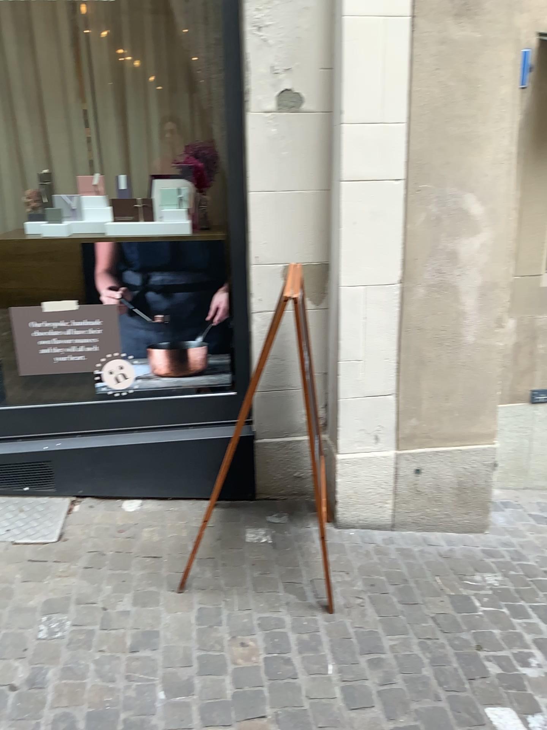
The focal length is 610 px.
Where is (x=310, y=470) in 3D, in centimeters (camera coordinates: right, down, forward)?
(15, 44, 237)

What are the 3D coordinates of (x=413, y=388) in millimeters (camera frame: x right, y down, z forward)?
(599, 131, 2578)

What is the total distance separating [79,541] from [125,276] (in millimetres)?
1092

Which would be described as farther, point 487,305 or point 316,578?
point 487,305

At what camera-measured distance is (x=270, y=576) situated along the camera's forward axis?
2318 mm

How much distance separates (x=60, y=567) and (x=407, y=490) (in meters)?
1.48

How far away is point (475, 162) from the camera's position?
236 cm

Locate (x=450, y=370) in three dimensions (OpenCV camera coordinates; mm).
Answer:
(756, 58, 2576)

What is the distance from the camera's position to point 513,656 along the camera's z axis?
2078mm

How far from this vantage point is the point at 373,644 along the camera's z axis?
2.06m

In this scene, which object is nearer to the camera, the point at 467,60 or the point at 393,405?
the point at 467,60

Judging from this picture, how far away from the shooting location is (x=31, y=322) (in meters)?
2.57

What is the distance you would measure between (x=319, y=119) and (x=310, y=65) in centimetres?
20

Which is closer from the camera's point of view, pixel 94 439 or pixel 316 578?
pixel 316 578

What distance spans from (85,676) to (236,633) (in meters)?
0.49

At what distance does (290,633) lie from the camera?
206cm

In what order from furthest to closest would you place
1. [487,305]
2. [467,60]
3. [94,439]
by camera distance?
[94,439] > [487,305] > [467,60]

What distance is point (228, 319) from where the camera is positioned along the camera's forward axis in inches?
105

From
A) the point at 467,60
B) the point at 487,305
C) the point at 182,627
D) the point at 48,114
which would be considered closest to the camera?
the point at 182,627

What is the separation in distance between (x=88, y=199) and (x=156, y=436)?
45.4 inches

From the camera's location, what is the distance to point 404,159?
2.32 m

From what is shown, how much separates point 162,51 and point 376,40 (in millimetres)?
1130

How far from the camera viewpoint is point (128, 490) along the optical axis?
8.94ft
